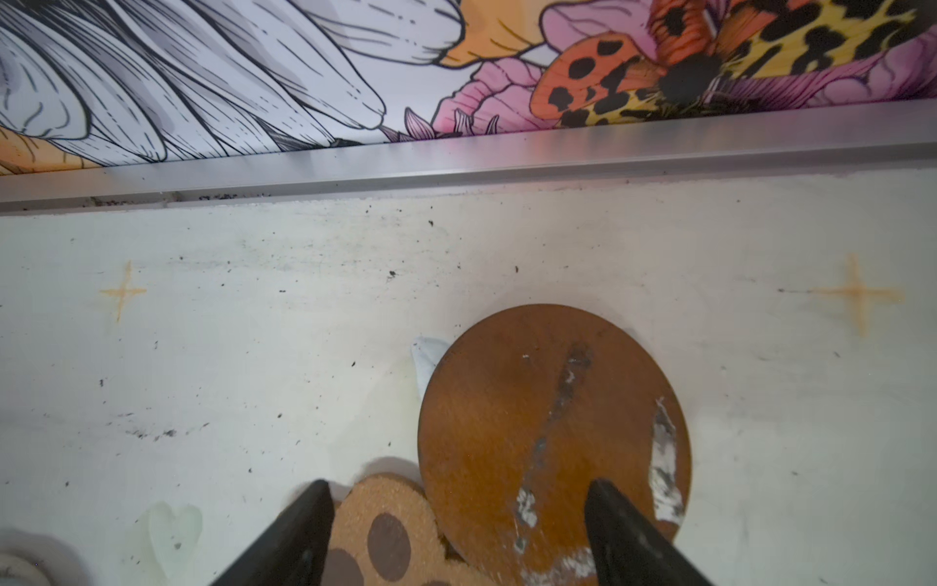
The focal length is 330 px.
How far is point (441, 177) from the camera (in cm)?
19.7
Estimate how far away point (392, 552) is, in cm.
14.6
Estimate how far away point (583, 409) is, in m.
0.14
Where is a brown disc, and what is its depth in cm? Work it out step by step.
Pixel: (548, 397)
Opposite edges: (418, 447), (688, 442)
Size in pixels = √((688 - 418)² + (447 - 442)²) = 270 px
Real size ≈ 11.0 cm
Distance = focal length × real size / size in pixels = 330 × 11.0 / 270 = 13.4 cm
